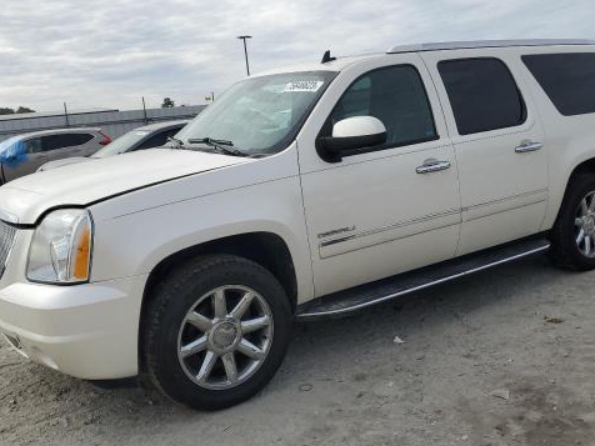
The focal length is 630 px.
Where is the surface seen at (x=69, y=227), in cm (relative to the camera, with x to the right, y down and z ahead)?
(-109, 2, 306)

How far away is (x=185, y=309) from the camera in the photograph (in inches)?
126

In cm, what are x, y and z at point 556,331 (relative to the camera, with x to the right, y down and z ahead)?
(171, 72, 413)

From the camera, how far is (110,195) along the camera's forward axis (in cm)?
312

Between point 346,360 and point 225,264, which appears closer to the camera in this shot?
point 225,264

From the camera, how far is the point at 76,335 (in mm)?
3008

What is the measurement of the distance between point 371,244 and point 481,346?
993mm

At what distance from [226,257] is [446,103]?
1.93 meters

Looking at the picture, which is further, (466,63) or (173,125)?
(173,125)

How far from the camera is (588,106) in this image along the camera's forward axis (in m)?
5.07

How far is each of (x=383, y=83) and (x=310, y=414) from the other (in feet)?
6.90

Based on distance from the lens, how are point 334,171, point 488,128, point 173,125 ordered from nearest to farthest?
1. point 334,171
2. point 488,128
3. point 173,125

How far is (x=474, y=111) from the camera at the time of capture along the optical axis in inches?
173

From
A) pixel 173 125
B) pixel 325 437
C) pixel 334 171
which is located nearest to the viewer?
pixel 325 437

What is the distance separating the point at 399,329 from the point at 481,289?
104cm

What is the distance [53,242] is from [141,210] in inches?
17.7

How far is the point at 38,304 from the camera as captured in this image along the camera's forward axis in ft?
9.90

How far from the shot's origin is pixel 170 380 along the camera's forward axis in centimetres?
321

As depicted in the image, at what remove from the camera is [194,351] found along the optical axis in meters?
3.29

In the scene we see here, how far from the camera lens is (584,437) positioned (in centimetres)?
290

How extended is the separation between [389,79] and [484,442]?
2.29 m

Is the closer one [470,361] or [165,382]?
[165,382]

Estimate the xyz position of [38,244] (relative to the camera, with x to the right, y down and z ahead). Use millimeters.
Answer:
(-1282, 105, 3151)
